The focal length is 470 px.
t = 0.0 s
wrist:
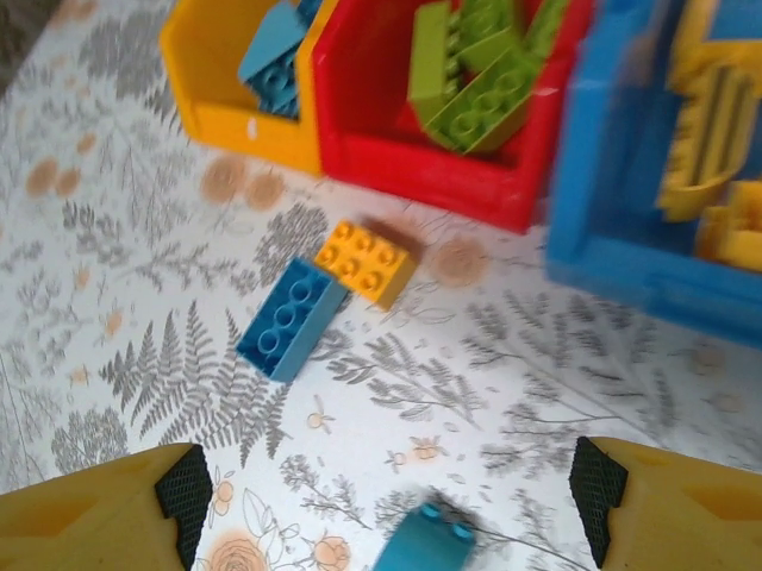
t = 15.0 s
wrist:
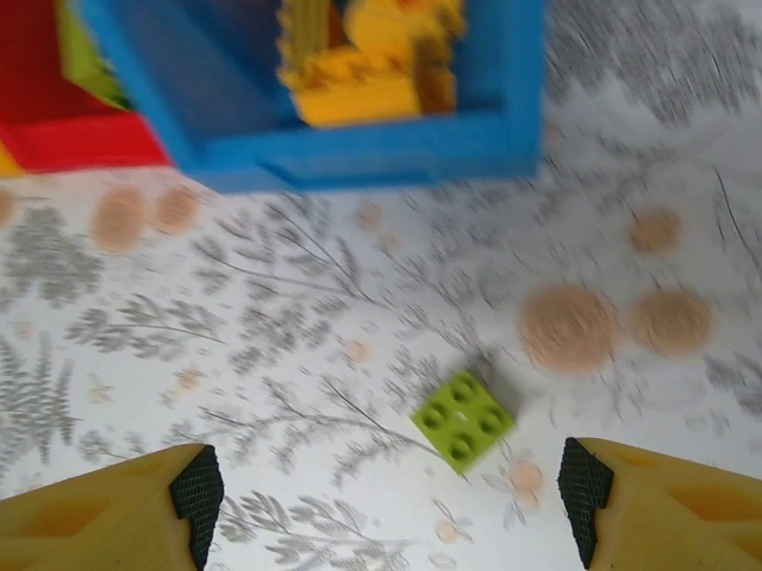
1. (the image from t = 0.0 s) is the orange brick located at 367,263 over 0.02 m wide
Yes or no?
Yes.
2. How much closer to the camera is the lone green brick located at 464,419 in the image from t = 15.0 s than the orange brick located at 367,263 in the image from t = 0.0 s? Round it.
0.06 m.
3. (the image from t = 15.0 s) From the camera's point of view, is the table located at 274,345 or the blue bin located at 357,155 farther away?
The table.
